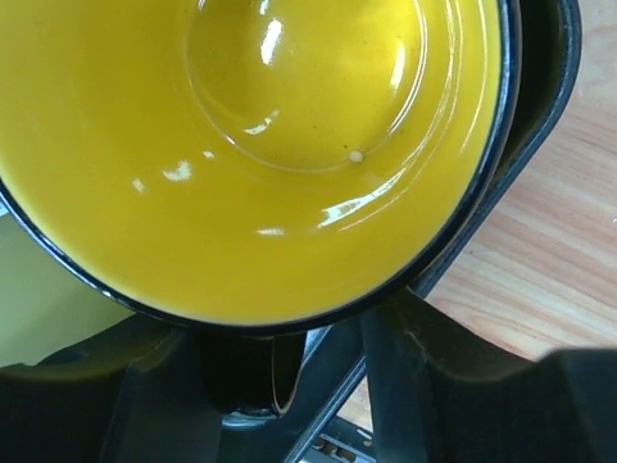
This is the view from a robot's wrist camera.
What's the camera depth reading for the point at (294, 281)? (Unit: centimetres) Just the number. 10.1
For this image, is the point at (548, 305) less than 9 cm away from the camera? Answer yes or no. no
is the point at (459, 287) further away than 40 cm from cam
Answer yes or no. no
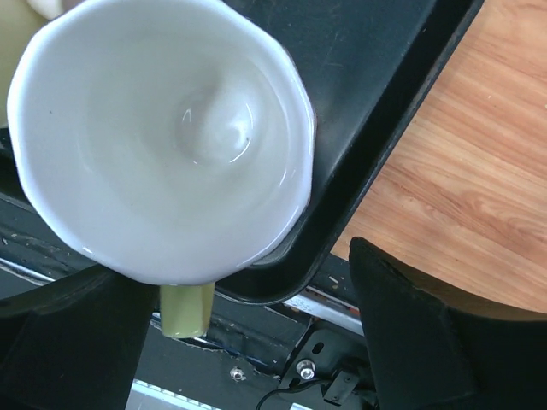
What's the camera depth reading for the point at (365, 203)? (Unit: centimetres) Just the number. 21.5
For this image, is the point at (426, 49) less than 30 cm away from the camera? Answer yes or no. yes
is the point at (480, 61) further away than 10 cm from cam
Answer yes or no. yes
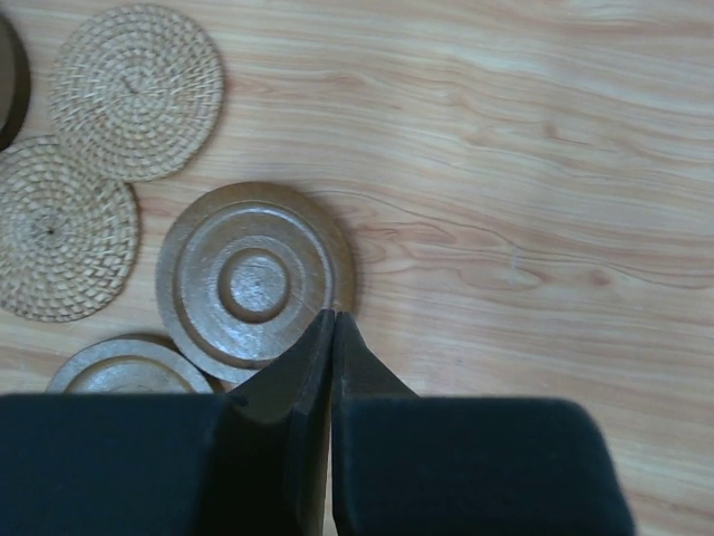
What's the camera depth reading for the point at (83, 53)? (Unit: centimetres) Just the number. 24.6
For this image, is the point at (711, 395) less than 10 cm away from the camera? Answer yes or no. no
is the point at (219, 299) further away than 60 cm from cam
Answer yes or no. no
